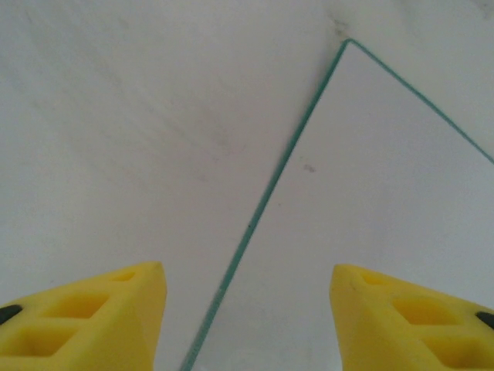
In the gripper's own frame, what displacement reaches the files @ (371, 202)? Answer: right by 2.8 in, then down by 0.9 in, then forward by 3.2 in
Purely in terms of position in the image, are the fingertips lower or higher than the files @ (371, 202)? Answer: lower
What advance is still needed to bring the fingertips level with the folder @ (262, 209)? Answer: 2.3 in
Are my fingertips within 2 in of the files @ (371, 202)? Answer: no
